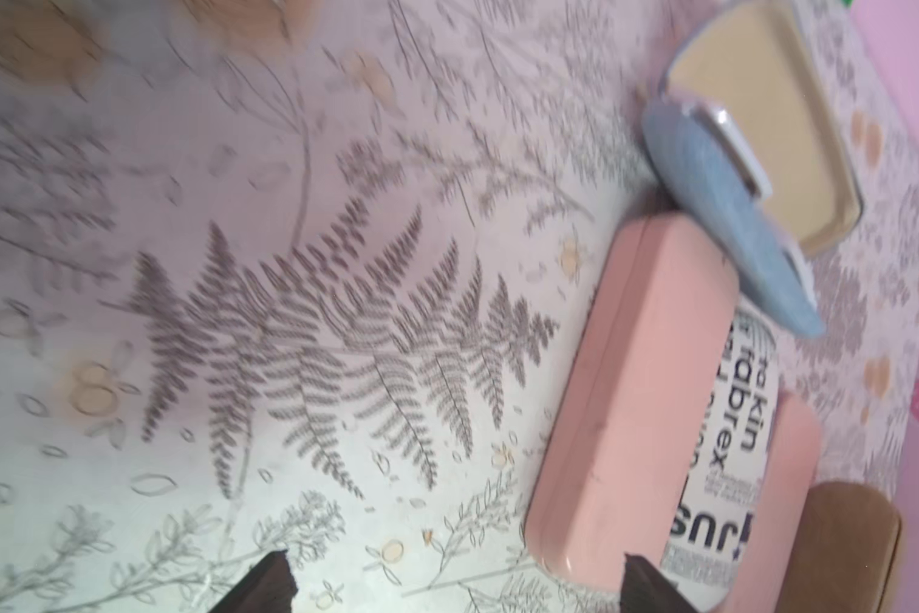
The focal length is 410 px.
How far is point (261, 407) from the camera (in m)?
0.130
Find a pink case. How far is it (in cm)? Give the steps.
Pixel: (604, 505)
Opposite edges: (581, 583), (690, 219)
Span in the image = sqrt((690 - 581)^2 + (583 - 219)^2) = 380 px
Physical span: about 15.5 cm
Depth = focal length * physical span / span in the image = 410 * 15.5 / 380 = 16.7 cm
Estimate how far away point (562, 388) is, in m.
0.195
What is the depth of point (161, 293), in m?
0.115
